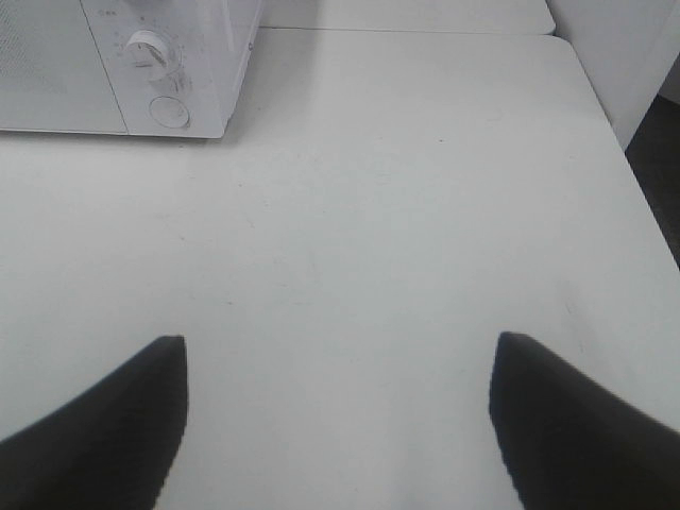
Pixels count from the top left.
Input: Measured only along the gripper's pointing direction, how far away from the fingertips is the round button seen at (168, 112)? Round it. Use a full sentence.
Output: The round button seen at (168, 112) lies ahead of the gripper tips, along the gripper axis, by 0.41 m.
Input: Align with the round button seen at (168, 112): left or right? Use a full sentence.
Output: The side of the gripper that the round button seen at (168, 112) is on is the left.
